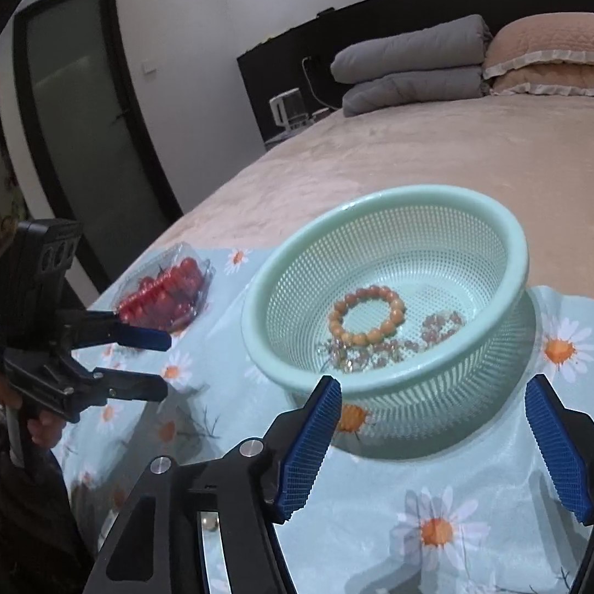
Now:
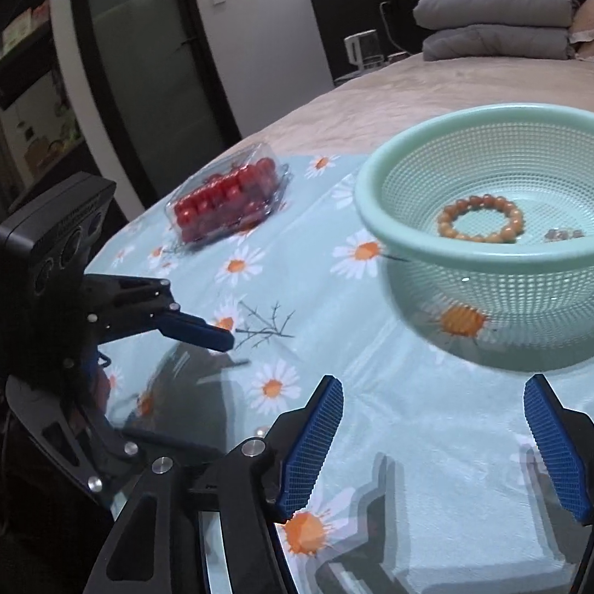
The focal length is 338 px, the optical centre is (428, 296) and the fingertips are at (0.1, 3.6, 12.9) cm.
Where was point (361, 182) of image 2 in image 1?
[247, 307]
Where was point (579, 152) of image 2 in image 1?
[454, 230]
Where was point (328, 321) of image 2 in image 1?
[246, 423]
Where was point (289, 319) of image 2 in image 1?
[217, 422]
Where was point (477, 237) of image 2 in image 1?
[360, 335]
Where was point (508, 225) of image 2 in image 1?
[389, 317]
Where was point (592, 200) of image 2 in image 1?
[471, 275]
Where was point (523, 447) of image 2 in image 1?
[403, 524]
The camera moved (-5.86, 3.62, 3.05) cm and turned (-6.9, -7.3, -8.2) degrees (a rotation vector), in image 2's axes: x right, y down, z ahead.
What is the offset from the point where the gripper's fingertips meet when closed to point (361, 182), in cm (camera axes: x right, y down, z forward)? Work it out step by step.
In image 1: (247, 307)
Lens distortion: too large to triangulate
Depth by eye ≈ 20.6 cm
Right of the camera ≈ -4.4 cm
Down from the camera ≈ -7.3 cm
Offset = (right, down, depth) − fingertips = (-4.4, -7.3, 20.6) − (0.1, 3.6, 12.9) = (-4.5, -10.9, 7.7) cm
Is that point where the fingertips would close? no
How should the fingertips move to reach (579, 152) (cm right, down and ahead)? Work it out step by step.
In image 1: (454, 230)
Lens distortion: too large to triangulate
Depth by eye ≈ 24.7 cm
Right of the camera ≈ 12.8 cm
Down from the camera ≈ -12.2 cm
Offset = (right, down, depth) − fingertips = (12.8, -12.2, 24.7) − (0.1, 3.6, 12.9) = (12.7, -15.8, 11.8) cm
Is that point where the fingertips would close? no
